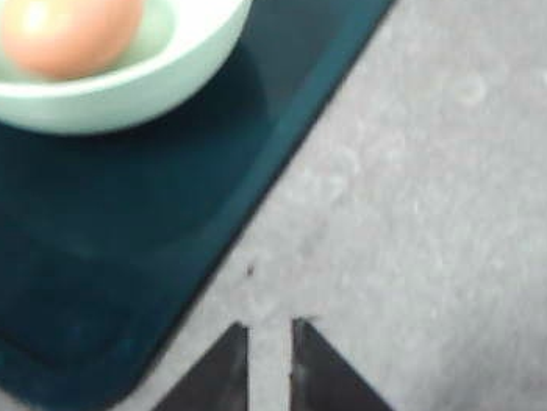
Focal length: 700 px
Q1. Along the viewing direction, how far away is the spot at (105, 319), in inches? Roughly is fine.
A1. 9 inches

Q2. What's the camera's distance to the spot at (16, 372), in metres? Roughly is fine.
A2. 0.22 metres

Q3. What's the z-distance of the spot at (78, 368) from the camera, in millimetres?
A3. 227 millimetres

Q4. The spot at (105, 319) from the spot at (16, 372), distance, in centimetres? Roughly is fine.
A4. 3 centimetres

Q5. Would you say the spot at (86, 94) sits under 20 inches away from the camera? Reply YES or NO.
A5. YES

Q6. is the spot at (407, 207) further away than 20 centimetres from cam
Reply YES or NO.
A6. YES

